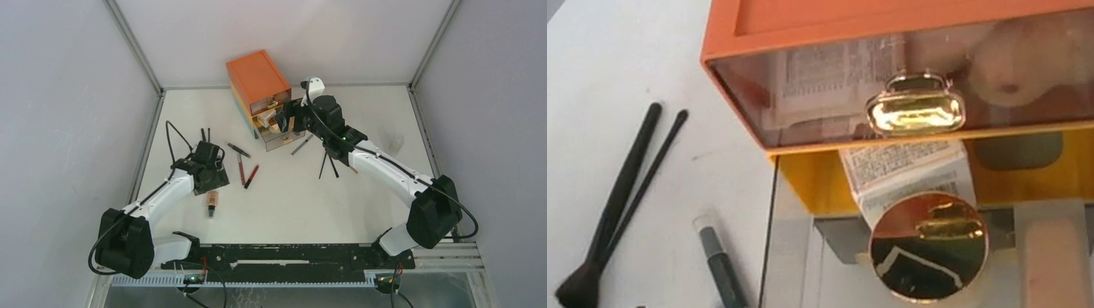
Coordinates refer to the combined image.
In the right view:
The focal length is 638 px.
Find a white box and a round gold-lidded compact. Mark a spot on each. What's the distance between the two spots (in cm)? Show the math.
White box: at (906, 166), depth ≈ 30.1 cm
Round gold-lidded compact: at (929, 250), depth ≈ 30.2 cm
Difference in the image plane ≈ 4.1 cm
Depth difference = 30.2 - 30.1 = 0.1 cm
Total distance = sqrt(difference in the image plane^2 + depth difference^2) = sqrt(4.1^2 + 0.1^2) = 4.1 cm
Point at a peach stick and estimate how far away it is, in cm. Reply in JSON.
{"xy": [1059, 280], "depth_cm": 28.6}
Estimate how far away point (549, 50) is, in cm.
63.5
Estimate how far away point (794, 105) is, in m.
0.277
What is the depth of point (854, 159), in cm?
31.1
